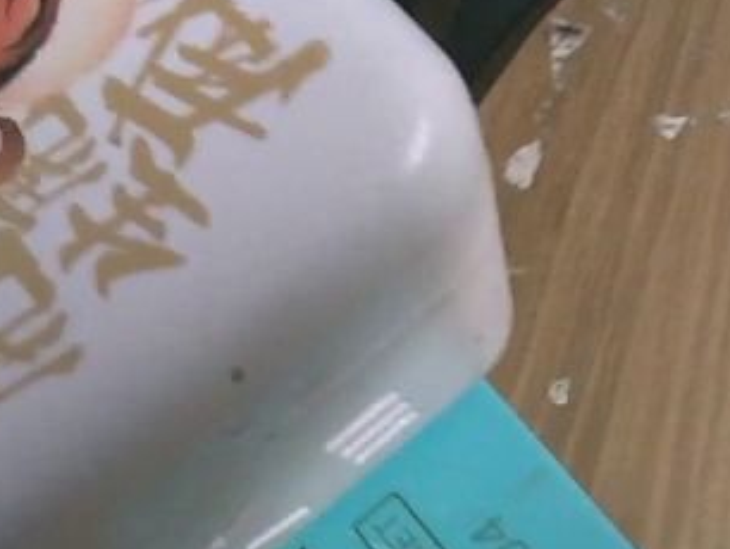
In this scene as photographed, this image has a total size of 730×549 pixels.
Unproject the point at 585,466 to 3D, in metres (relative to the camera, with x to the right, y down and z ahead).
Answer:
(0.033, 0.029, 0.138)

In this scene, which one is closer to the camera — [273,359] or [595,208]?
[273,359]

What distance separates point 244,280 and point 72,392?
0.01 m

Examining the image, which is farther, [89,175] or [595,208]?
[595,208]

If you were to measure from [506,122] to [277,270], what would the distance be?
0.11 m

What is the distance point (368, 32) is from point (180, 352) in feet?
0.08

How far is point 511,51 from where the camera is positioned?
0.444 ft

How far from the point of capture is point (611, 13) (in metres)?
0.17

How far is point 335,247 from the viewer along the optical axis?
58mm

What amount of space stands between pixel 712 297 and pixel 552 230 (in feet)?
0.09

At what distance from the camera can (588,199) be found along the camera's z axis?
153 millimetres

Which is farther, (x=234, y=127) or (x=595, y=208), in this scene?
(x=595, y=208)

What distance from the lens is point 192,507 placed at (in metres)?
0.07

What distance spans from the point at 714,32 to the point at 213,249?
13.1cm

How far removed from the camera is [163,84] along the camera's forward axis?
62 millimetres

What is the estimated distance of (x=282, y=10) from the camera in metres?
0.06

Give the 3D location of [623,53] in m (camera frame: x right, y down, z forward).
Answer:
(0.045, -0.038, 0.162)

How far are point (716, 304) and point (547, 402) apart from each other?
3.1 cm

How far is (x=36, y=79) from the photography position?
6.3 centimetres

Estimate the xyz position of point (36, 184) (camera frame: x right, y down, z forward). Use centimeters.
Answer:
(-2.1, -0.6, 6.1)

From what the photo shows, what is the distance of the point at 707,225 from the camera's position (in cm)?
15.0
